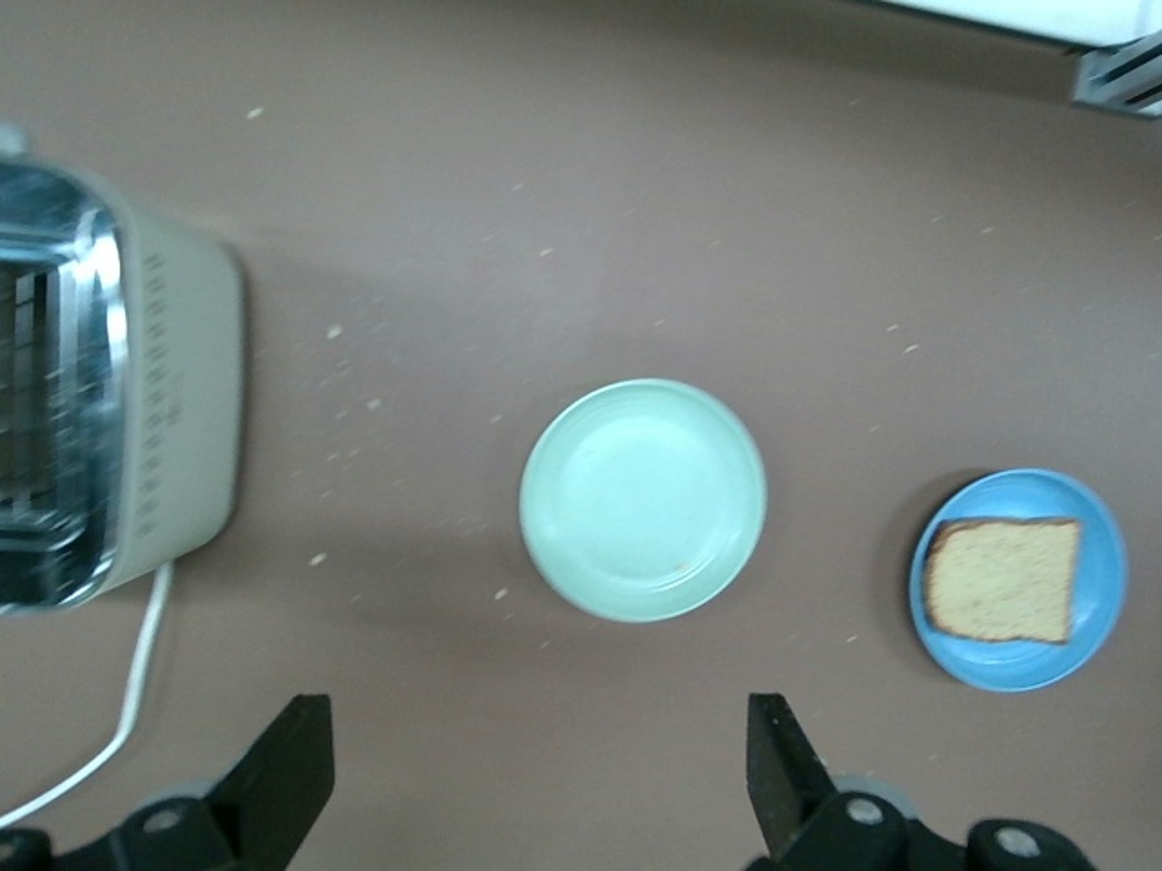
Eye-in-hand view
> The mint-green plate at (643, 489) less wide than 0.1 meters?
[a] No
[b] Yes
a
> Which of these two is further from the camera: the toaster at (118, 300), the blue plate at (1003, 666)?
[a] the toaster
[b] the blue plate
b
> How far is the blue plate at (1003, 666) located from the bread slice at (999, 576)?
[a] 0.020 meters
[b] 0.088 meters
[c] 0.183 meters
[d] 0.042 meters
b
